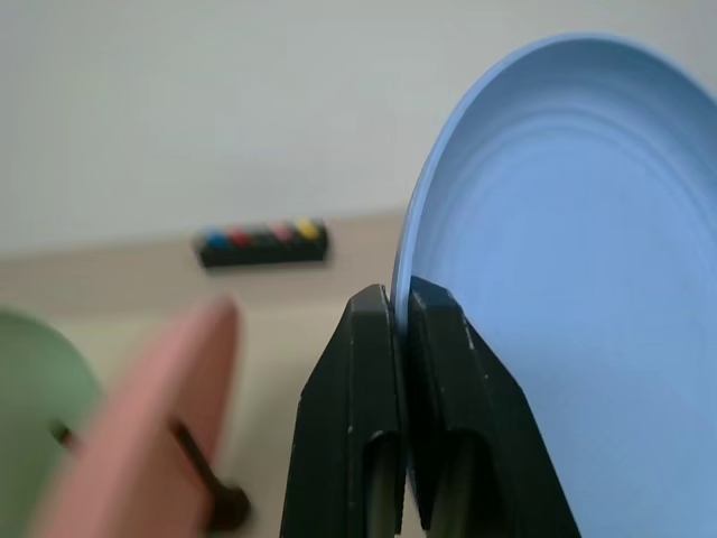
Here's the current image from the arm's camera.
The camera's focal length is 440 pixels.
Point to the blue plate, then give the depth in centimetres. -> (571, 258), 14.2 centimeters
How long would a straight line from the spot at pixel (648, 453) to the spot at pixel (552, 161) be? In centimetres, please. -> A string stretched from the spot at pixel (648, 453) to the spot at pixel (552, 161) would measure 9.8 centimeters.
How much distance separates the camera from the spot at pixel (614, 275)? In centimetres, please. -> The depth of the spot at pixel (614, 275) is 14.8 centimeters.
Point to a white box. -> This photo doesn't show any white box.
